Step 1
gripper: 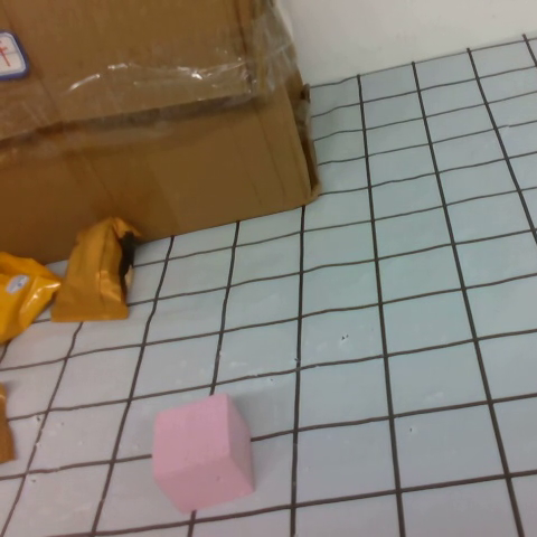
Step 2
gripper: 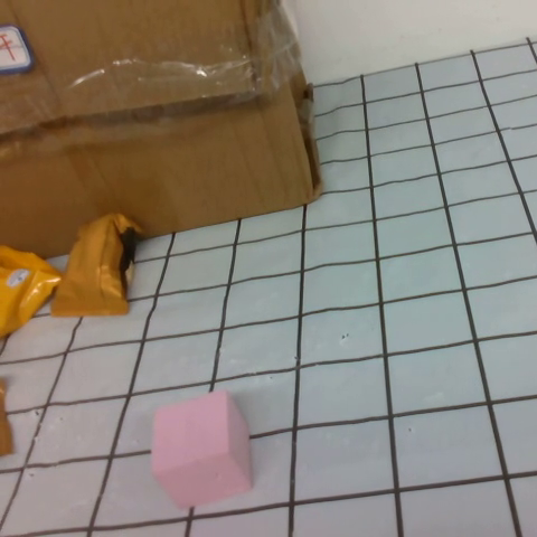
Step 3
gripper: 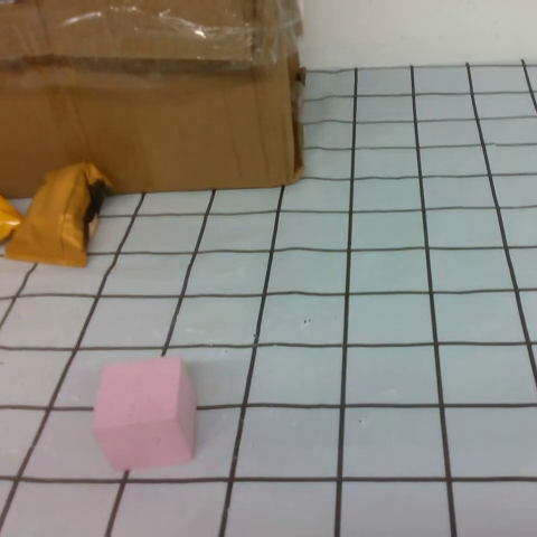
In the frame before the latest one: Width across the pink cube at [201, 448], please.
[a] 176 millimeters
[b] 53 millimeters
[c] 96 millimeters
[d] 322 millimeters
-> [b] 53 millimeters
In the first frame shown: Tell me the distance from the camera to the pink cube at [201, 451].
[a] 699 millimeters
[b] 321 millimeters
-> [b] 321 millimeters
